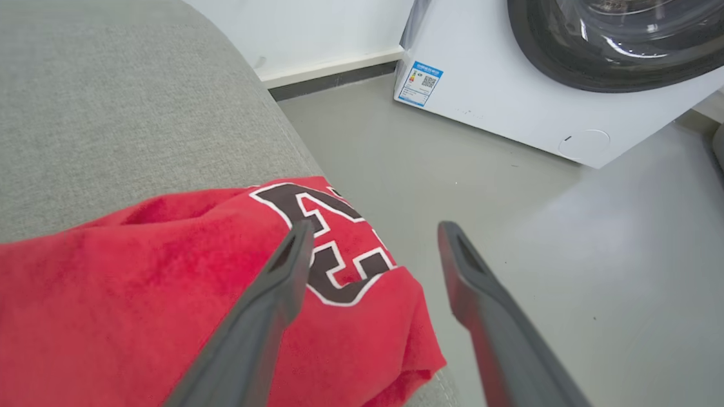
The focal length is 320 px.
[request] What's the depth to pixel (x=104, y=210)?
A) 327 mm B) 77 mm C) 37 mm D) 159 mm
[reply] D
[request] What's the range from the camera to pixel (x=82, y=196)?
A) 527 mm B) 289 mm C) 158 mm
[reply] C
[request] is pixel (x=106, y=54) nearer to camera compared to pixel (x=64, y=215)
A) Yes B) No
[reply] B
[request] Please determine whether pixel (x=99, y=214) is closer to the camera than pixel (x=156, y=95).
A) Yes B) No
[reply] A
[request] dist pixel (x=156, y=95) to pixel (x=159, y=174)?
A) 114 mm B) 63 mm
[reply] B
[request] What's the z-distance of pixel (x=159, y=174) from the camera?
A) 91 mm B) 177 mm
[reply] B
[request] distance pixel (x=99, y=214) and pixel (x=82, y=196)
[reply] 13 mm
